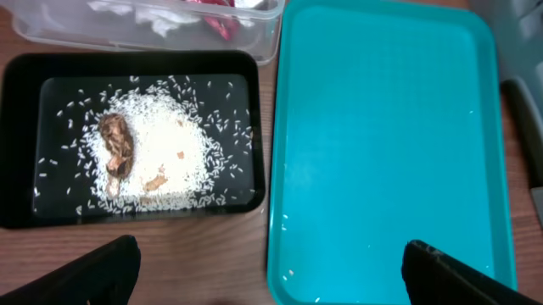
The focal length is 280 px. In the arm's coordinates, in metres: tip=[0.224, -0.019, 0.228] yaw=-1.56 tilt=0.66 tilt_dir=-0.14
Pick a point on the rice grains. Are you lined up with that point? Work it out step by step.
Rice grains: at (162, 144)
Spot straight below the gripper: (248, 220)
Error right in the image ≈ -0.103 m
Error up in the image ≈ 0.087 m
Image right, in the arm's axes = (cos(yaw), sin(yaw)) = (cos(-1.56), sin(-1.56)) = (0.011, -1.000)
Image up, in the arm's axes = (-sin(yaw), cos(yaw)) = (1.000, 0.011)
Move = error right × image right + error up × image up = -0.103 × (0.011, -1.000) + 0.087 × (1.000, 0.011) = (0.086, 0.104) m
Target = tip + move = (0.224, -0.019) + (0.086, 0.104) = (0.310, 0.085) m
Distance to move = √(0.086² + 0.104²) = 0.135 m
Lined up (within 0.02 m)? 0.135 ≥ 0.02, so no
